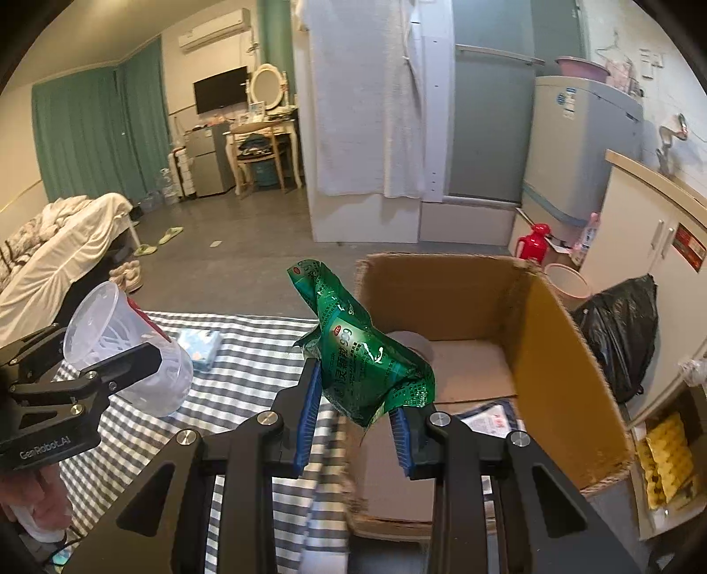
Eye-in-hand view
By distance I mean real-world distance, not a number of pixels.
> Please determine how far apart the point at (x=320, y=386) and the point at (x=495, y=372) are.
31.5 centimeters
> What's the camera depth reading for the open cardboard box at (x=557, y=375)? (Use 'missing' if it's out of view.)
22.2 centimeters
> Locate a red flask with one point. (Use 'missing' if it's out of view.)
(x=535, y=240)
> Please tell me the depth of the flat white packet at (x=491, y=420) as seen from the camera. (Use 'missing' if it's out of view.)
23.3 centimeters
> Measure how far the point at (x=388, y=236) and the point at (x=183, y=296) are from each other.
118.7 centimeters
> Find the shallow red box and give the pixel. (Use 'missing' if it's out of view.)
missing
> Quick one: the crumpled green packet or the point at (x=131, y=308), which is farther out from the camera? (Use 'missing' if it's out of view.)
the point at (x=131, y=308)
